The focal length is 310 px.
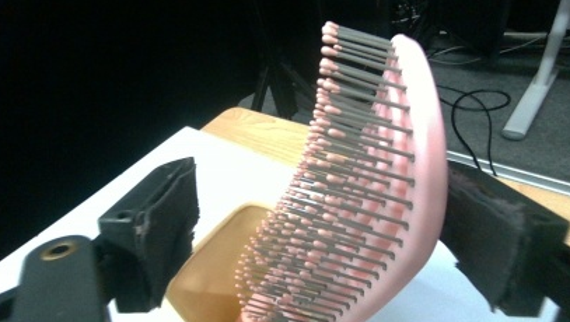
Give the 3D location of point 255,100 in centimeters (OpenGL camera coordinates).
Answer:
(-14.0, 29.0, -144.5)

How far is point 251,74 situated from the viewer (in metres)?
1.454

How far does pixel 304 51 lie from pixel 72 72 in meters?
0.931

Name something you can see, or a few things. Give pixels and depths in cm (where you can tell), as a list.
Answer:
- cup (216, 270): 19.0 cm
- brush (376, 181)

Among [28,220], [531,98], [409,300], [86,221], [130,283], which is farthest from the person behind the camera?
[531,98]

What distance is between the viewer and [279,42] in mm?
1369

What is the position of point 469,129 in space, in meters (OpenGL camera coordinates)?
(0.737, 0.126, -1.217)

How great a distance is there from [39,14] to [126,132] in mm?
433

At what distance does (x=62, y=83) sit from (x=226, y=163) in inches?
33.22

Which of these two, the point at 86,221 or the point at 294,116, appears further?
the point at 294,116

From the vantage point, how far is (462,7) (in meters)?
1.403

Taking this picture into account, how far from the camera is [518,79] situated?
136.7 cm

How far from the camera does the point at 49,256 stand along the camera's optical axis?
59 millimetres

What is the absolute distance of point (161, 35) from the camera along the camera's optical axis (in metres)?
1.091

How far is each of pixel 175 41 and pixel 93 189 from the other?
2.083 feet

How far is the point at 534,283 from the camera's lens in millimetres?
65

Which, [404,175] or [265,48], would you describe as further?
[265,48]

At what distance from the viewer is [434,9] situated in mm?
1564
